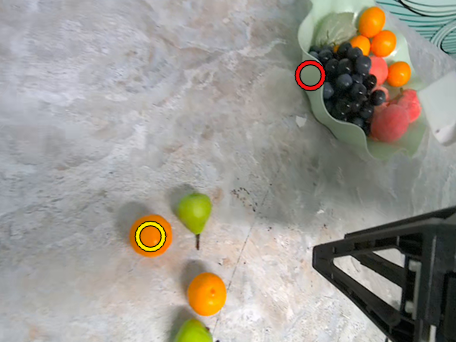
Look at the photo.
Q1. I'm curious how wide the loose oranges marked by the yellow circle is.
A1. 1.3 inches.

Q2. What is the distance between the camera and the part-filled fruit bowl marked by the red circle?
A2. 13.5 inches.

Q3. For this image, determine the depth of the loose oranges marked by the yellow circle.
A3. 8.8 inches.

